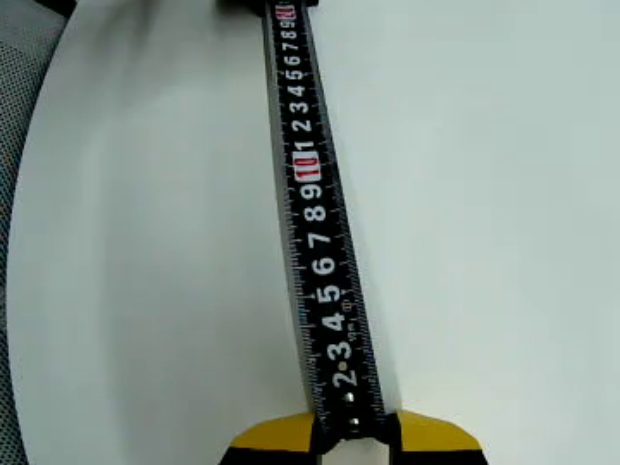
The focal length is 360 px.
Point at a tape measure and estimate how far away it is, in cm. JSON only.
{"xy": [324, 283], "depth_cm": 11.8}
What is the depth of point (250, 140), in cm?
15.4
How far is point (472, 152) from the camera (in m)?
0.15
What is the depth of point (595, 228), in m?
0.14
